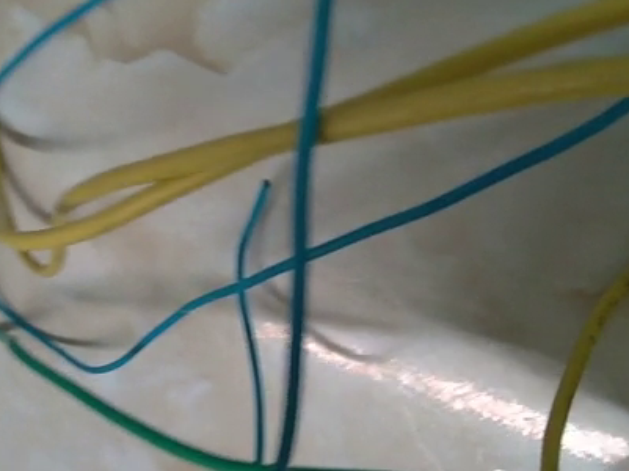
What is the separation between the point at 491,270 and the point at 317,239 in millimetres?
36

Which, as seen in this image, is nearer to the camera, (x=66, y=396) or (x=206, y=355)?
(x=206, y=355)

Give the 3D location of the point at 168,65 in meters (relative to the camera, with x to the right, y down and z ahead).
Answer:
(-0.031, -0.036, 0.136)

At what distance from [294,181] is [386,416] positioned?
5.3 centimetres

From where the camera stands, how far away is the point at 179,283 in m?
0.147

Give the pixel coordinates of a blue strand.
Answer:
(297,211)

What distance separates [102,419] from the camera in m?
0.169

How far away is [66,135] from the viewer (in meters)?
0.154

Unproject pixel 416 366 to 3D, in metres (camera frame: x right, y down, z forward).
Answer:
(0.021, 0.026, 0.123)

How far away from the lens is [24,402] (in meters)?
0.184

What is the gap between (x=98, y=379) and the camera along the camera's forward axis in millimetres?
167

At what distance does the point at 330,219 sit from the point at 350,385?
3.6cm

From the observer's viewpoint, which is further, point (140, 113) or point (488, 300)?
point (140, 113)

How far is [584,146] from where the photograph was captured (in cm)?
10.1

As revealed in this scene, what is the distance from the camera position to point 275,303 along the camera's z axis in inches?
5.34

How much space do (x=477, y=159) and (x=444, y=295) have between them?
0.026m

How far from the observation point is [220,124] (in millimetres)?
133

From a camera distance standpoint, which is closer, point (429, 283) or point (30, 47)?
point (429, 283)
